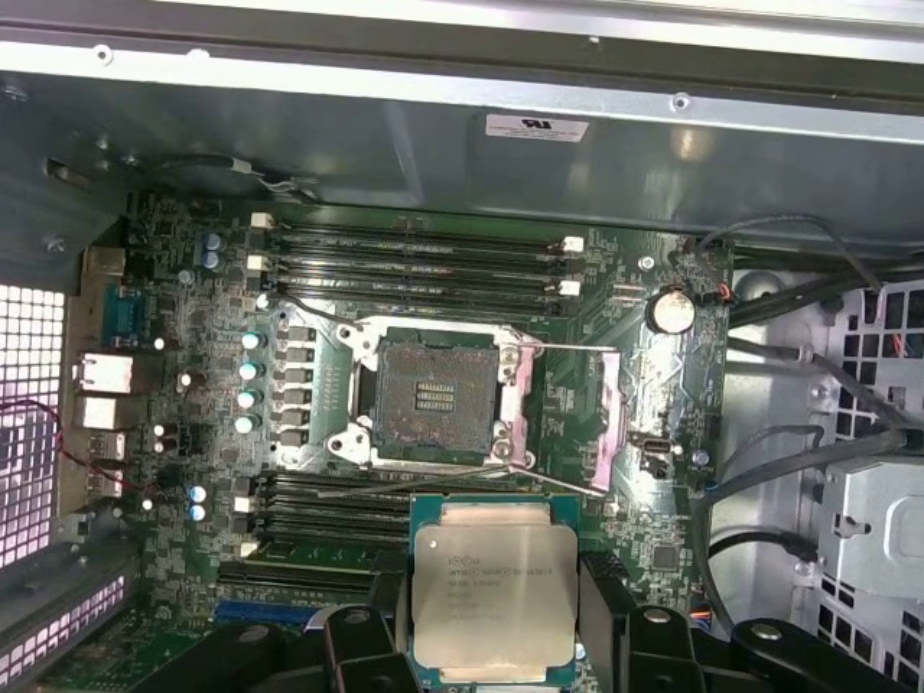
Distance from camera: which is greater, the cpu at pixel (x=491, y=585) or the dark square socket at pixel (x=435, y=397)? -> The dark square socket
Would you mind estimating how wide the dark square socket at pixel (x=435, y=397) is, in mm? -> Roughly 59 mm
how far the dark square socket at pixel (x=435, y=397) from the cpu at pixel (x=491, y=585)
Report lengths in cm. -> Roughly 14.7 cm
